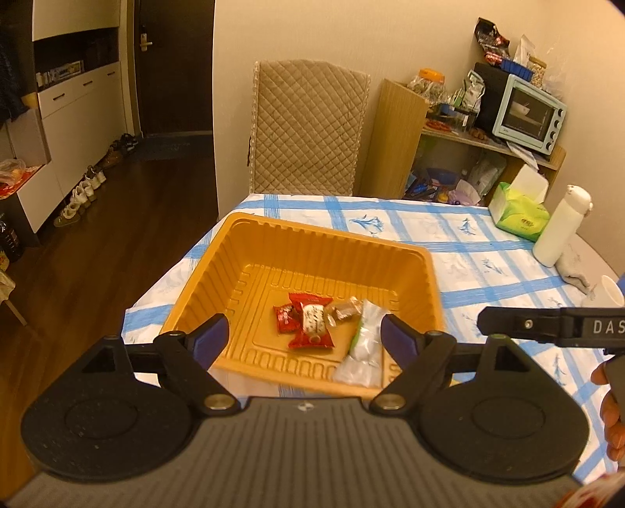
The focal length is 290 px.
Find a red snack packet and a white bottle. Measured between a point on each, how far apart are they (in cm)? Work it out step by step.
Red snack packet: at (313, 334), depth: about 30.4 cm
White bottle: at (552, 238), depth: about 44.9 cm
Difference in the image plane: about 52.2 cm
Depth difference = 44.9 - 30.4 = 14.5 cm
Total distance = sqrt(difference in the image plane^2 + depth difference^2) = sqrt(52.2^2 + 14.5^2) = 54.2 cm
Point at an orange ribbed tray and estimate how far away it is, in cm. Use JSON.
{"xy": [259, 260], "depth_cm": 39.8}
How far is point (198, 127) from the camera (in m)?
2.617
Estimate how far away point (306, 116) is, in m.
1.002
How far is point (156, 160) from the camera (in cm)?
221.5
